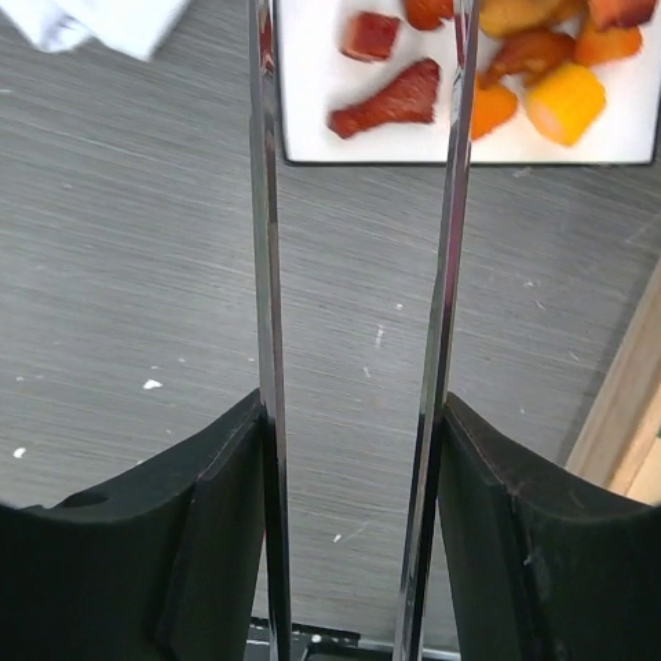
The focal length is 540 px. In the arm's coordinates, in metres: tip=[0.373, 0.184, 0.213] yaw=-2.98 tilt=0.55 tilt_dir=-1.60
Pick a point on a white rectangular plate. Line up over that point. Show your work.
White rectangular plate: at (321, 81)
Going straight down, the gripper lands at: (322, 261)
Error right in the picture ≈ 0.001 m
Error up in the picture ≈ 0.099 m
Picture right, in the arm's axes = (cos(yaw), sin(yaw)) = (cos(-2.98), sin(-2.98)) = (-0.987, -0.161)
Picture up, in the arm's axes = (-sin(yaw), cos(yaw)) = (0.161, -0.987)
Move = error right × picture right + error up × picture up = 0.001 × (-0.987, -0.161) + 0.099 × (0.161, -0.987) = (0.015, -0.098) m
New position = tip + move = (0.373, 0.184) + (0.015, -0.098) = (0.388, 0.086) m
Distance to move = √(0.015² + (-0.098)²) = 0.099 m
Lined up to begin with (within 0.02 m)? 0.099 ≥ 0.02, so no
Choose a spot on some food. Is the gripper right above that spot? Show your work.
Food: at (406, 99)
Going straight down, the gripper lands at: (322, 261)
Error right in the picture ≈ 0.044 m
Error up in the picture ≈ 0.090 m
Picture right, in the arm's axes = (cos(yaw), sin(yaw)) = (cos(-2.98), sin(-2.98)) = (-0.987, -0.161)
Picture up, in the arm's axes = (-sin(yaw), cos(yaw)) = (0.161, -0.987)
Move = error right × picture right + error up × picture up = 0.044 × (-0.987, -0.161) + 0.090 × (0.161, -0.987) = (-0.029, -0.096) m
New position = tip + move = (0.373, 0.184) + (-0.029, -0.096) = (0.344, 0.088) m
Distance to move = √((-0.029)² + (-0.096)²) = 0.100 m
Lined up (within 0.02 m)? 0.100 ≥ 0.02, so no
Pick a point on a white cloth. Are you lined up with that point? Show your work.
White cloth: at (131, 26)
Going straight down, the gripper lands at: (322, 261)
Error right in the picture ≈ -0.093 m
Error up in the picture ≈ 0.125 m
Picture right, in the arm's axes = (cos(yaw), sin(yaw)) = (cos(-2.98), sin(-2.98)) = (-0.987, -0.161)
Picture up, in the arm's axes = (-sin(yaw), cos(yaw)) = (0.161, -0.987)
Move = error right × picture right + error up × picture up = -0.093 × (-0.987, -0.161) + 0.125 × (0.161, -0.987) = (0.112, -0.108) m
New position = tip + move = (0.373, 0.184) + (0.112, -0.108) = (0.485, 0.076) m
Distance to move = √(0.112² + (-0.108)²) = 0.156 m
Lined up (within 0.02 m)? 0.156 ≥ 0.02, so no
